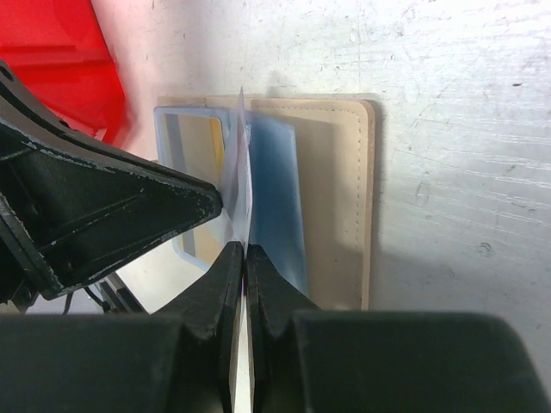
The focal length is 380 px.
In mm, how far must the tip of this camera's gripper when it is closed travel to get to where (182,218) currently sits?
40

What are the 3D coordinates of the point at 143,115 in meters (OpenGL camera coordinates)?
(-0.095, 0.065, -0.261)

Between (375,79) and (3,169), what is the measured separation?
14.0 centimetres

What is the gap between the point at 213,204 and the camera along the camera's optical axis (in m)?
0.172

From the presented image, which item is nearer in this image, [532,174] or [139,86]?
[532,174]

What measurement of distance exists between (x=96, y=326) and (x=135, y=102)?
0.266 meters

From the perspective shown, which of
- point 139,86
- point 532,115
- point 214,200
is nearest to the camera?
point 532,115

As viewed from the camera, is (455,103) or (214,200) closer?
(455,103)

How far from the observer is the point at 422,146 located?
10.5cm

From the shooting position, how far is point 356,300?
136 millimetres

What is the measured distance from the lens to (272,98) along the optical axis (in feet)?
0.481

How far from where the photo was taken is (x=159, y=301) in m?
0.355

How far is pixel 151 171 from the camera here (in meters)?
0.164

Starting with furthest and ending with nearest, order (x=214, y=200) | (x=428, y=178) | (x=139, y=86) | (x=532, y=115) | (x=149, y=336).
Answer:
(x=139, y=86) → (x=214, y=200) → (x=428, y=178) → (x=532, y=115) → (x=149, y=336)

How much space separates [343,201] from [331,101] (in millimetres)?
34

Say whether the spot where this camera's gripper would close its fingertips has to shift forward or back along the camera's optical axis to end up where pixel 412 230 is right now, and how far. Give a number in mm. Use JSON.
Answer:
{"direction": "back", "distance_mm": 34}

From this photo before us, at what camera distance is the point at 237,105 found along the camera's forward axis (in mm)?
161

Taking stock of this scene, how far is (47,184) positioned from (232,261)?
0.090m

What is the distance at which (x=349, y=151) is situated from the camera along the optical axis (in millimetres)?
123

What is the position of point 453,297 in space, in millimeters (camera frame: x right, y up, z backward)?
(51, -26, -110)

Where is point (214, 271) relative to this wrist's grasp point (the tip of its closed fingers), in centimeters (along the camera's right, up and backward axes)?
(-0.5, -0.1, 4.1)

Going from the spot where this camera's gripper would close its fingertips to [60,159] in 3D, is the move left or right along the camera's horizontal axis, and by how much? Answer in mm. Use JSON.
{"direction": "left", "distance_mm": 74}

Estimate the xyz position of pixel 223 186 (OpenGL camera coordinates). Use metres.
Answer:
(-0.025, 0.009, -0.175)

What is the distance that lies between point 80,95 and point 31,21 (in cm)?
5.9

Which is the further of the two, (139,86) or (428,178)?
(139,86)

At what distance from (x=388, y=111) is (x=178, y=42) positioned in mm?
132

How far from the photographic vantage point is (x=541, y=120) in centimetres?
8.3
